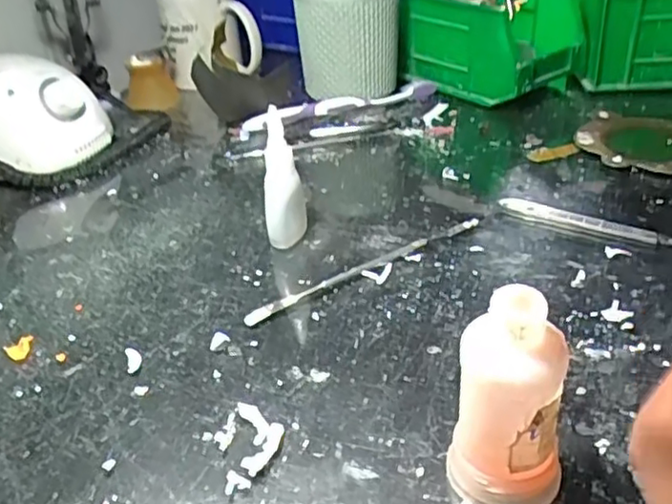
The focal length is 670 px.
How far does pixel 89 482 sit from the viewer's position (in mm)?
284

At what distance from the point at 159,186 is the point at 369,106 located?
202 mm

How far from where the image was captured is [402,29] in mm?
629

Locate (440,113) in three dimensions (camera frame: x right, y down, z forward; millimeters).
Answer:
(91, -121, 582)

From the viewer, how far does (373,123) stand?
56.8cm

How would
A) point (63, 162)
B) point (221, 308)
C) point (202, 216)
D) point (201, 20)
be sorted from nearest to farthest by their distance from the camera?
point (221, 308) → point (202, 216) → point (63, 162) → point (201, 20)

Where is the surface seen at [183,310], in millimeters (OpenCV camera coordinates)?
(-87, 34, 382)

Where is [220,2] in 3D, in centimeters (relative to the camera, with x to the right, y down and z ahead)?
(-11.3, -24.3, 64.9)

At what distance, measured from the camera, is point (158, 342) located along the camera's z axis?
1.180 feet

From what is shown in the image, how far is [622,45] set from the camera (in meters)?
0.588

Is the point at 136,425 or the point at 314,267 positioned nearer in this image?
the point at 136,425

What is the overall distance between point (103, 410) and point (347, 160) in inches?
11.12

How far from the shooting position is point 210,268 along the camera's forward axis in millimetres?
415

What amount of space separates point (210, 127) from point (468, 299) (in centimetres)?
42.5

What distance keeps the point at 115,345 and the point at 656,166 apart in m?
0.377

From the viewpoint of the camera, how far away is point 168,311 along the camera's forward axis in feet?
1.252

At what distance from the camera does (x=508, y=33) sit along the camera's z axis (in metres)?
0.579

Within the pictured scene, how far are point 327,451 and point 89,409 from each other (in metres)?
0.120

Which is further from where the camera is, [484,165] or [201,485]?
[484,165]

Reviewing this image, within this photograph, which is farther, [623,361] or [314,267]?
[314,267]

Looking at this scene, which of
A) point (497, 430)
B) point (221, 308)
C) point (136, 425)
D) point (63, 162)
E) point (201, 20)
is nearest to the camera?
point (497, 430)

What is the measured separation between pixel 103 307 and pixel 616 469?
0.925ft

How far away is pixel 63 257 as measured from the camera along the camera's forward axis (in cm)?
43.6
